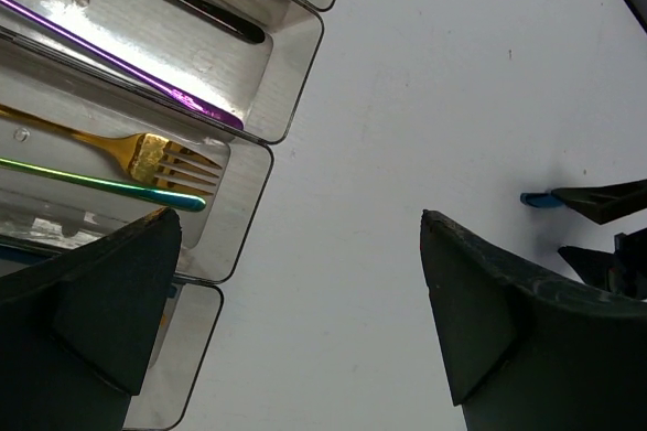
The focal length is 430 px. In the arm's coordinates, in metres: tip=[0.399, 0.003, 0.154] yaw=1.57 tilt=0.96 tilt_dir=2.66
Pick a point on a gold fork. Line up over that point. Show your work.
Gold fork: at (157, 161)
Where the gripper would land: (181, 184)
Error right in the picture ≈ -0.016 m
Error up in the picture ≈ 0.015 m
Picture right, in the arm's axes = (cos(yaw), sin(yaw)) = (cos(1.57), sin(1.57)) = (0.001, 1.000)
Picture up, in the arm's axes = (-sin(yaw), cos(yaw)) = (-1.000, 0.001)
Move = error right × picture right + error up × picture up = -0.016 × (0.001, 1.000) + 0.015 × (-1.000, 0.001) = (-0.015, -0.016) m
Goal = tip + move = (0.399, 0.003) + (-0.015, -0.016) = (0.384, -0.013) m
Length of the move = √((-0.015)² + (-0.016)²) = 0.022 m
Lined up to begin with (within 0.02 m)? 0.022 ≥ 0.02, so no
